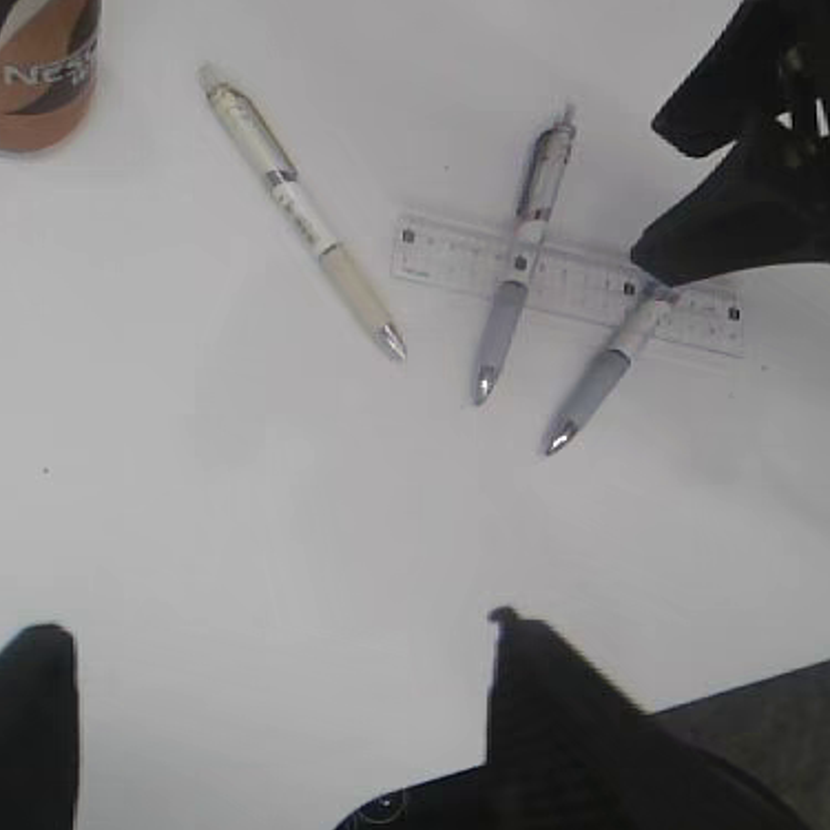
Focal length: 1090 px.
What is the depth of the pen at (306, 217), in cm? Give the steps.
Real size ≈ 15.1 cm
Edges: (204, 65), (401, 359)
Size in pixels = √((401 − 204)² + (359 − 65)²) = 354 px
Distance from the camera = focal length × real size / size in pixels = 1090 × 15.1 / 354 = 46.5 cm
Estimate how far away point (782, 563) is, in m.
0.47
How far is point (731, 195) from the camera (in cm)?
35.6
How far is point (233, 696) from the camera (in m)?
0.41
